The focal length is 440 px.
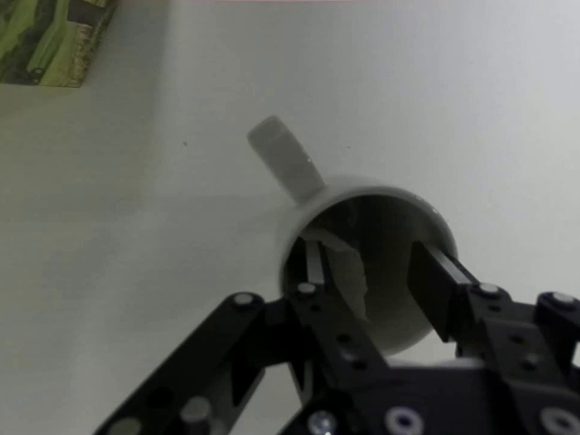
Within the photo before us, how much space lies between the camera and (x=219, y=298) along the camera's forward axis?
282 mm

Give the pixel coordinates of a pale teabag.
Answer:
(351, 275)

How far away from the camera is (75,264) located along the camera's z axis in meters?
0.27

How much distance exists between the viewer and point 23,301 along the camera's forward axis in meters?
0.28

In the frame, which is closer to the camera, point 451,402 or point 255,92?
point 451,402

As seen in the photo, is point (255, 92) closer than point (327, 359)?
No

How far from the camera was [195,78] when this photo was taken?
24.3 cm

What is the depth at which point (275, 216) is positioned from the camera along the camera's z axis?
0.27 m

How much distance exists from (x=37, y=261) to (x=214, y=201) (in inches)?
4.47

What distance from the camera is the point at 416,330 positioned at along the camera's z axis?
6.89 inches

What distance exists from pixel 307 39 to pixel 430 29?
0.07 meters

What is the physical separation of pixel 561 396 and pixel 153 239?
230 millimetres

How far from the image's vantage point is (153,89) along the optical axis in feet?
0.80

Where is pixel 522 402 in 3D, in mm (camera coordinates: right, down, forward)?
(42, 34, 80)

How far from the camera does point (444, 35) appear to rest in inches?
9.55

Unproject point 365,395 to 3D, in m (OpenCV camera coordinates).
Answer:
(0.014, 0.033, 0.082)

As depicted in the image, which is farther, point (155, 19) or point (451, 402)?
point (155, 19)

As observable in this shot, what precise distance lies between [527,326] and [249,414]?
246mm
